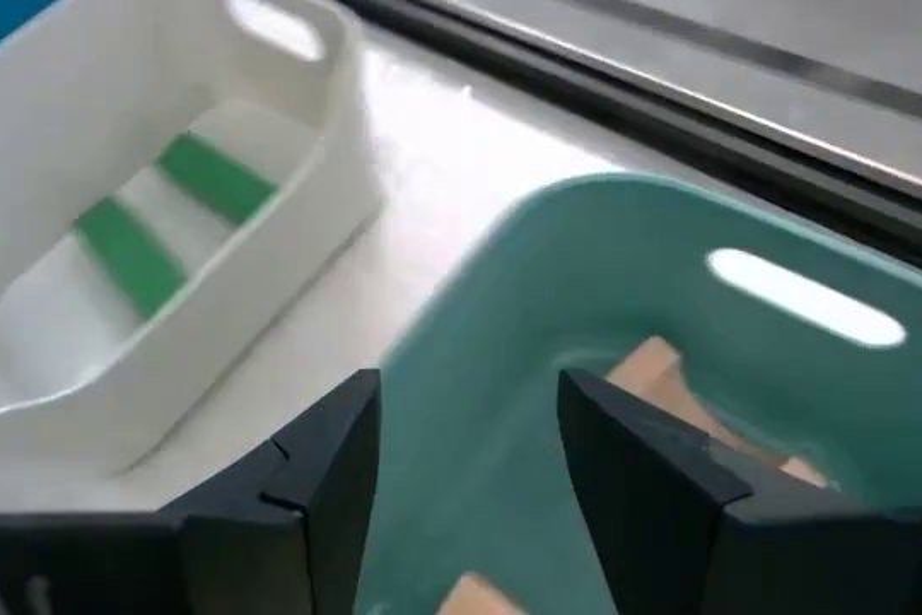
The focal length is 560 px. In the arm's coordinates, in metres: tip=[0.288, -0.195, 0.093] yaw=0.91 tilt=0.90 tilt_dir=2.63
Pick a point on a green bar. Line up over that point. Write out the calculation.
Green bar: at (215, 180)
Going straight down, the gripper lands at: (511, 490)
Error right in the image ≈ -0.124 m
Error up in the image ≈ 0.139 m
Image right, in the arm's axes = (cos(yaw), sin(yaw)) = (cos(0.91), sin(0.91)) = (0.614, 0.790)
Image up, in the arm's axes = (-sin(yaw), cos(yaw)) = (-0.790, 0.614)
Move = error right × image right + error up × image up = -0.124 × (0.614, 0.790) + 0.139 × (-0.790, 0.614) = (-0.186, -0.013) m
Target = tip + move = (0.288, -0.195) + (-0.186, -0.013) = (0.102, -0.208) m
Length of the move = √((-0.186)² + (-0.013)²) = 0.186 m
Lined up to begin with (within 0.02 m)? 0.186 ≥ 0.02, so no
